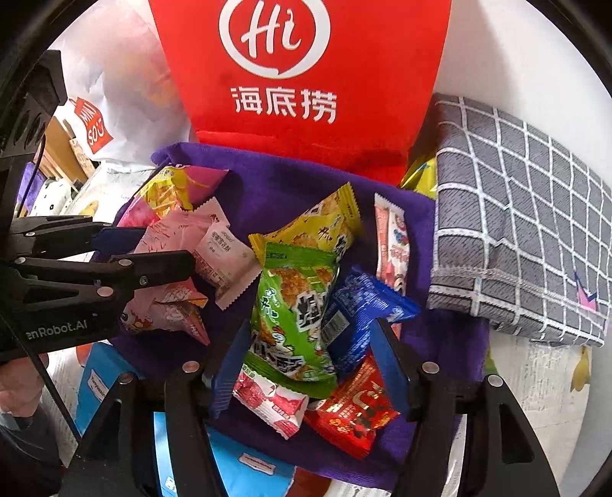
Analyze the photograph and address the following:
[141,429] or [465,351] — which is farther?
[465,351]

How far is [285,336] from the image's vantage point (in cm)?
10.5

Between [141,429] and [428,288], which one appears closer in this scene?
[141,429]

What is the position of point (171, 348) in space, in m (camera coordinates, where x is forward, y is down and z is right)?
(0.151, 0.069, -0.108)

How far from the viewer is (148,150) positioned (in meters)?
0.217

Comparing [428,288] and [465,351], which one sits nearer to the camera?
[465,351]

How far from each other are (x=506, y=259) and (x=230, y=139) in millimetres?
267

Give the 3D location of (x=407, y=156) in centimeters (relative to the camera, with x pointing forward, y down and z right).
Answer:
(17.0, -8.6, 8.0)

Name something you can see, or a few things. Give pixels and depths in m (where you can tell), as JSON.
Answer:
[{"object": "yellow packet", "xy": [317, 226], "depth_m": 0.140}, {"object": "blue packet", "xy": [355, 310], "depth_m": 0.134}, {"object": "red packet", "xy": [352, 413], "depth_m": 0.118}, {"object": "grey checked cloth", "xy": [524, 218]}, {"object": "green packet", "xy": [290, 310], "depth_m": 0.103}, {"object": "blue box", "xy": [244, 466]}]

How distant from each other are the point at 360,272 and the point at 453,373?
9.6cm

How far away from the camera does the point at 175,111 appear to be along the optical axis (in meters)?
0.200

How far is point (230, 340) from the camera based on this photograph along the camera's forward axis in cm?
8.7

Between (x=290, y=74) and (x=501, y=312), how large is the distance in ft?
0.723

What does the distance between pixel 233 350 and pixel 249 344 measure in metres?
0.021

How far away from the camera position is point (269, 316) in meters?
0.104

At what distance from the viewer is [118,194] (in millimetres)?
238

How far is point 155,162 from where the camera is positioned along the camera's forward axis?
21.8cm

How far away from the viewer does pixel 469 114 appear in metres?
0.166
